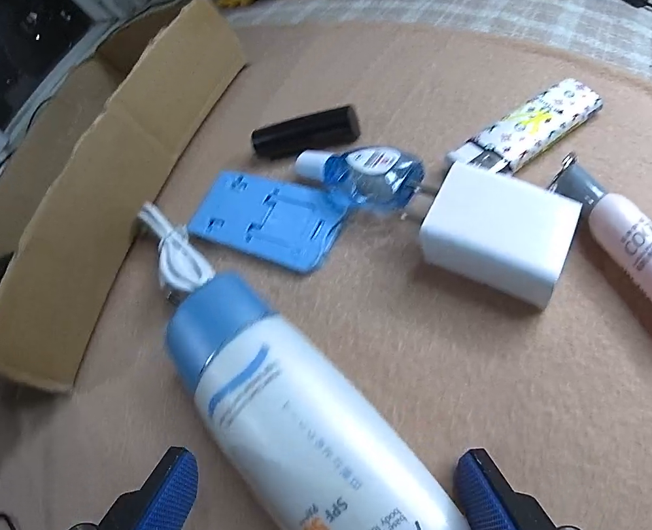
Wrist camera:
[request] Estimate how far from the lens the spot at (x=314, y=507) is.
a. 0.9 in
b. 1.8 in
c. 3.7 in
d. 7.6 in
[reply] c
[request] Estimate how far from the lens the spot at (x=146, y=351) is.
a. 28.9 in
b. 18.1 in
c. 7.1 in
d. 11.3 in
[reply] c
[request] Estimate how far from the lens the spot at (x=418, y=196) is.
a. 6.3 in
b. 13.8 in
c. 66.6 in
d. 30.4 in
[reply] a
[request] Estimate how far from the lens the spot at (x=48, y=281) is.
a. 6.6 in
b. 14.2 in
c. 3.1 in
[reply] a
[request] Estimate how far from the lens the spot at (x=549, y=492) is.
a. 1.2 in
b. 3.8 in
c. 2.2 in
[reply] b
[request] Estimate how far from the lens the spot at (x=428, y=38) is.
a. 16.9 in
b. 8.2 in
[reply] b
